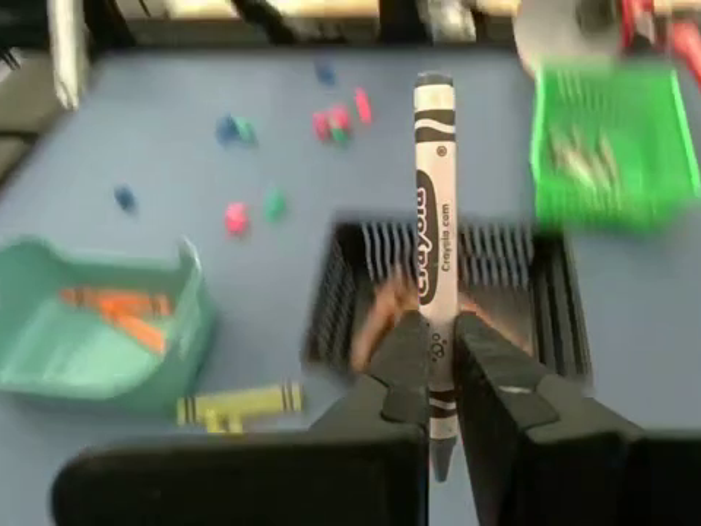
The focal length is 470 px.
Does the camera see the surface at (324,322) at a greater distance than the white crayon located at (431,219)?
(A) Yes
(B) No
A
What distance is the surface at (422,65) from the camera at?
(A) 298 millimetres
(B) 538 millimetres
B
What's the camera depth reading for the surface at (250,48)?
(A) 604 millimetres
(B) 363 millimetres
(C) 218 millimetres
A
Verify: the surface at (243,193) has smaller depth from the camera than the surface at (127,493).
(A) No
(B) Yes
A
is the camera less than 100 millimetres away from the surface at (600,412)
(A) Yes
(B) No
A
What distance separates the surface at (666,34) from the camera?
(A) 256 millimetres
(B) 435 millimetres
B
